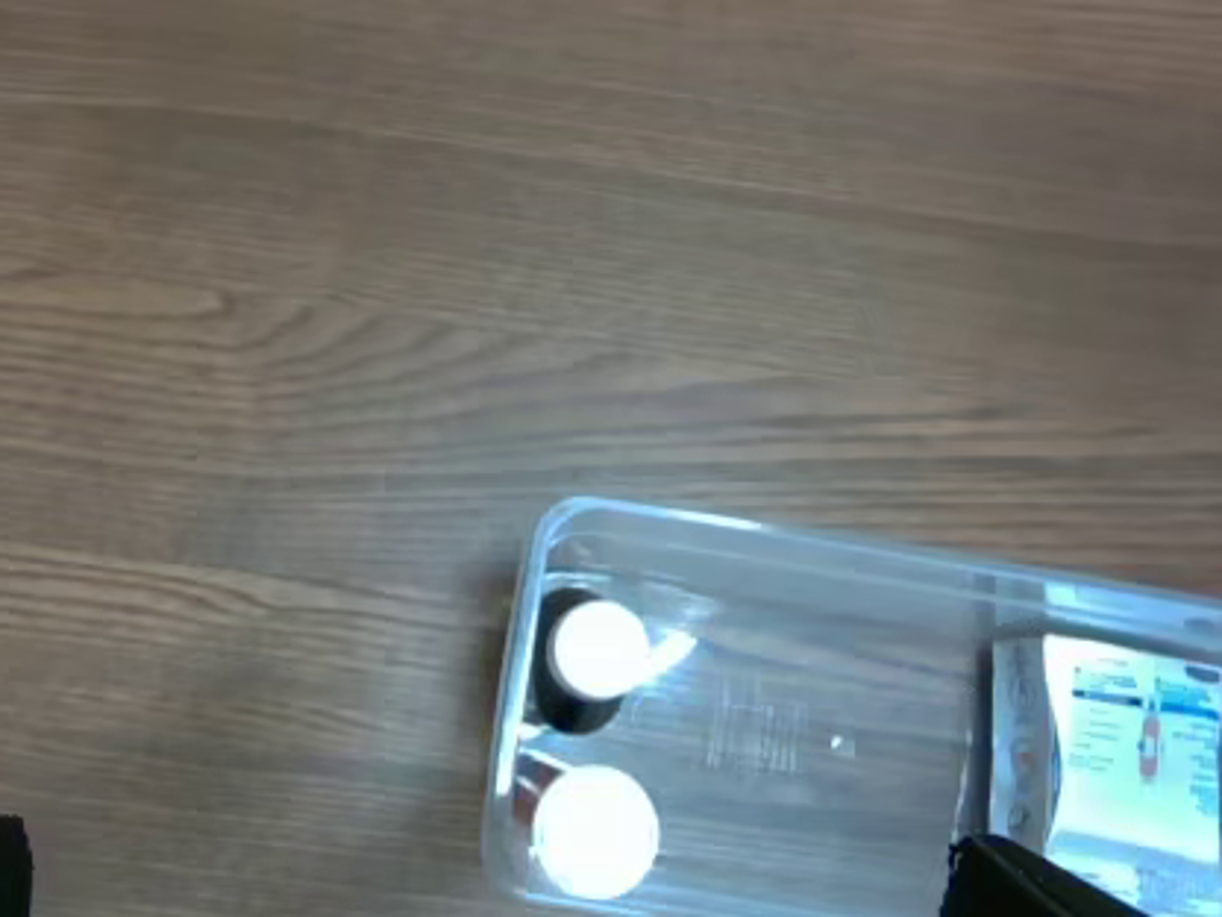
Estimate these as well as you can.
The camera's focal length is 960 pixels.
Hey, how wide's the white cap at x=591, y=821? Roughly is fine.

3 cm

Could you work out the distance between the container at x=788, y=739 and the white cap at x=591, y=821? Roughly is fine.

18 cm

